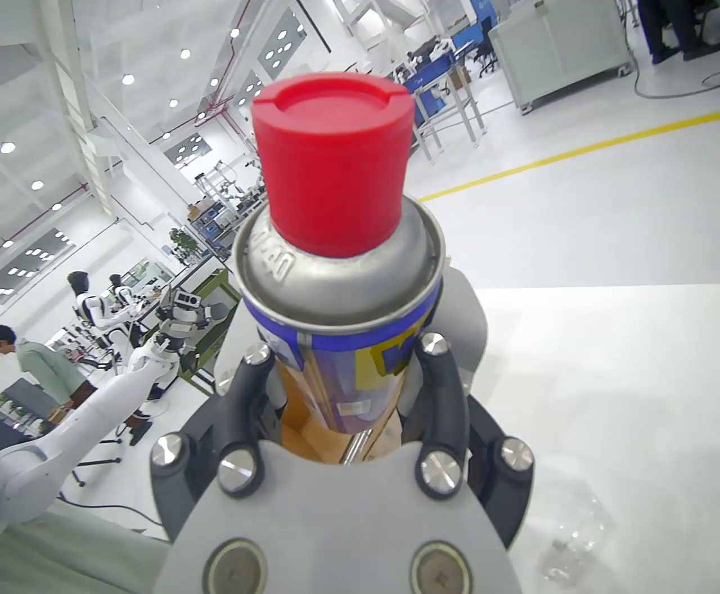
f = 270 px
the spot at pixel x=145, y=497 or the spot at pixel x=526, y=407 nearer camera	the spot at pixel x=526, y=407
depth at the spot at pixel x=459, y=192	2.29 m
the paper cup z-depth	can't see any paper cup
